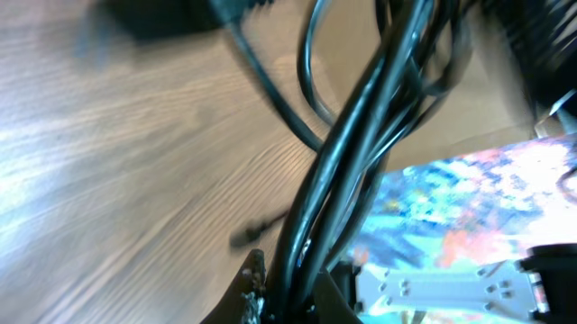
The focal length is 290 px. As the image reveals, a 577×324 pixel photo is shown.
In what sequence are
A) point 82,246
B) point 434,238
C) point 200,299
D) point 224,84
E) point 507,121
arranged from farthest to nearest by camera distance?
point 434,238 → point 507,121 → point 224,84 → point 200,299 → point 82,246

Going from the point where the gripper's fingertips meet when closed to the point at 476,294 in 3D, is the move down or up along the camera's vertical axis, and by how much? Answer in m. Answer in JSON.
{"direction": "down", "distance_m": 0.110}

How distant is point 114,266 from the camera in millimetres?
334

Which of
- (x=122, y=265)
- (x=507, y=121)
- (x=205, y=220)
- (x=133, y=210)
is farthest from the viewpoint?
(x=507, y=121)

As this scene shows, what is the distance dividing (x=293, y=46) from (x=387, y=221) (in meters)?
0.678

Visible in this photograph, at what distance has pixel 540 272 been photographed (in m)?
0.290

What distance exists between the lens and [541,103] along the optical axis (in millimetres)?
122

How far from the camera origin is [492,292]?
1.011 ft

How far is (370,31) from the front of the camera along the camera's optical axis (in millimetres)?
802

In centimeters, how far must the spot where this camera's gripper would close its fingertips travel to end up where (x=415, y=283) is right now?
32.0

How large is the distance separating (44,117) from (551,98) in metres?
0.425

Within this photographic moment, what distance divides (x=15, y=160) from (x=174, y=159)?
173 millimetres

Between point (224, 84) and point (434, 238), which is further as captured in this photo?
point (434, 238)

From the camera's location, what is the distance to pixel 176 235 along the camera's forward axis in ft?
1.317

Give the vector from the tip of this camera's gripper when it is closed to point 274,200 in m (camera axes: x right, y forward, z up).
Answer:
(-0.028, 0.480, -0.041)

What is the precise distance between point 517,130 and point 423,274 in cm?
60.9

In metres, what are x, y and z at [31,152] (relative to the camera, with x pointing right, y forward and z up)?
(-0.268, 0.301, 0.010)

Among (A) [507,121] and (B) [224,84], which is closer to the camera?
(B) [224,84]

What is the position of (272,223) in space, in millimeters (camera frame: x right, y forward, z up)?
(-32, 557, -117)

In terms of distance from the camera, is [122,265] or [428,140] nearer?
[122,265]

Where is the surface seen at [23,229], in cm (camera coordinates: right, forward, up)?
(-25.8, 28.2, -6.6)

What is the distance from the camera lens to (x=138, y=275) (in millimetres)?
351

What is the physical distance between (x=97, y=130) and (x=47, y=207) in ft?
0.343

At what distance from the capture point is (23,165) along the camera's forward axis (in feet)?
0.964

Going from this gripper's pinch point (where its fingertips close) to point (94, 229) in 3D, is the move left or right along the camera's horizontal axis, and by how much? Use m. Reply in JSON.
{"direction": "left", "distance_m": 0.219}

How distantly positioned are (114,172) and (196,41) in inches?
11.13

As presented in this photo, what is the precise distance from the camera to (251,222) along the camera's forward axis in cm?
51.6
